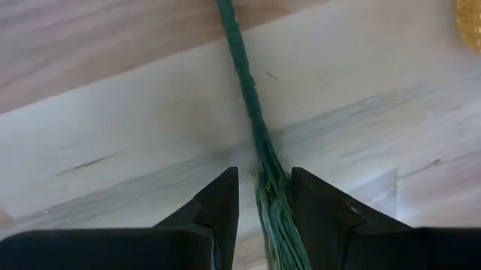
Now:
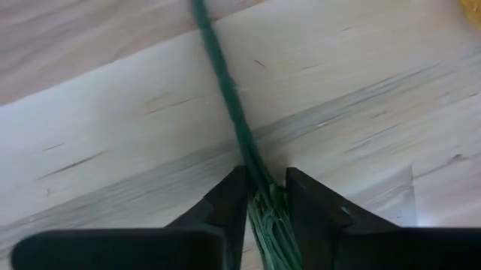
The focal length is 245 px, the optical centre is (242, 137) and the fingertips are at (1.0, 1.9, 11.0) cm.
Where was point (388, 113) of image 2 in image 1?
[381, 123]
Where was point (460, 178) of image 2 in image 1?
[436, 179]
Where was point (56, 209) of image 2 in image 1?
[71, 203]
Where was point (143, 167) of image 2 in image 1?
[158, 166]
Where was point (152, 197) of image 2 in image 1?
[164, 192]
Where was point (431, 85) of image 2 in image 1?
[420, 101]
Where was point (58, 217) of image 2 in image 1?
[73, 210]
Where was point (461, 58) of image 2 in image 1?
[451, 77]
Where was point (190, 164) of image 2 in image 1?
[204, 163]
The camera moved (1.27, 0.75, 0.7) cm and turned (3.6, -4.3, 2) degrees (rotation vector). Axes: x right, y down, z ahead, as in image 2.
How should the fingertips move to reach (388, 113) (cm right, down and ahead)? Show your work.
In image 1: (381, 123)
Lens distortion: small
Corrected for the turn = (381, 123) rotated by (-3.6, 4.3, -2) degrees = (406, 133)
Shift in y = 133 - 113 = 20 px
Pixels from centre = 133 - 137 = -4 px
Depth = (focal length * move down - pixels from centre * move ahead) / shift = (245 * 0.75 - (-4) * 0.7) / 20 = (183.75 - (-2.8)) / 20 = 186.55 / 20 = 9.3 cm
Right of the camera = (x - centre x) * depth / focal length = (388 - 242) * 9.3 / 245 = 5.5 cm
Down from the camera = (y - centre y) * depth / focal length = (113 - 137) * 9.3 / 245 = -0.9 cm
Offset = (right, down, depth) - fingertips = (5.5, -0.9, 9.3) - (1.0, 1.9, 11.0) = (4.5, -2.8, -1.7) cm
Would the fingertips close on that exact spot? no
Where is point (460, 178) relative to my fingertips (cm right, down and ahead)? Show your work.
In image 1: (436, 179)
Lens distortion: small
Corrected for the turn = (436, 179) rotated by (-3.6, 4.3, -2) degrees = (472, 191)
Shift in y = 191 - 178 = 13 px
Pixels from centre = 191 - 137 = 54 px
Depth = (focal length * move down - pixels from centre * move ahead) / shift = (245 * 0.75 - 54 * 0.7) / 13 = (183.75 - 37.8) / 13 = 145.95 / 13 = 11.2 cm
Right of the camera = (x - centre x) * depth / focal length = (460 - 242) * 11.2 / 245 = 10.0 cm
Down from the camera = (y - centre y) * depth / focal length = (178 - 137) * 11.2 / 245 = 1.9 cm
Offset = (right, down, depth) - fingertips = (10.0, 1.9, 11.2) - (1.0, 1.9, 11.0) = (9.0, 0.0, 0.2) cm
Would the fingertips close on that exact spot? no
